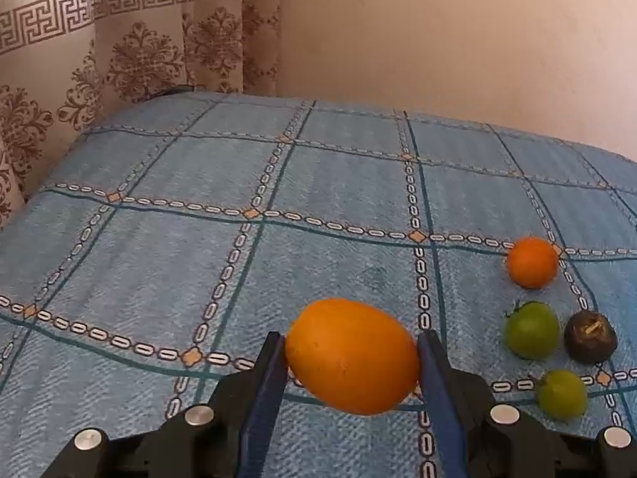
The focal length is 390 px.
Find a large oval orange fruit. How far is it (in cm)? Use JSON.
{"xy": [350, 353], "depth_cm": 10.9}
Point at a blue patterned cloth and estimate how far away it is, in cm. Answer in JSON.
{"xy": [193, 220], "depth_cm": 27.4}
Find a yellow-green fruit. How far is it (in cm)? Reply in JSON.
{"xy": [560, 390], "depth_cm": 17.6}
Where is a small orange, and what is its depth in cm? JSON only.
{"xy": [532, 260], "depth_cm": 25.2}
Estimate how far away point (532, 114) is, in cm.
108.9
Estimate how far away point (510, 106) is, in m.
1.086
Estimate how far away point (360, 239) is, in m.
0.285
